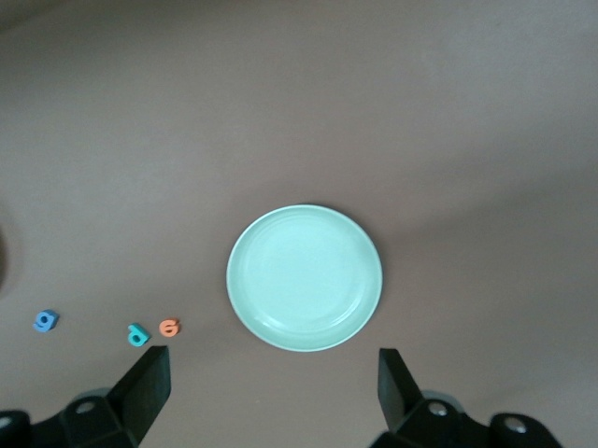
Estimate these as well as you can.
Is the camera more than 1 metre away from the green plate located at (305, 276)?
no
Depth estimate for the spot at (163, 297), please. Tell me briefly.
About 0.508 metres from the camera.
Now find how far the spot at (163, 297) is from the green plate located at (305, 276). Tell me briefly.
Somewhere around 0.203 metres.
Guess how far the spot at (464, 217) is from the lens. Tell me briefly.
Depth: 0.466 metres.
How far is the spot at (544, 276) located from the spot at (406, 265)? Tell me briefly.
About 0.183 metres, straight-line.
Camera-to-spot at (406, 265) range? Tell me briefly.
0.482 metres or so.
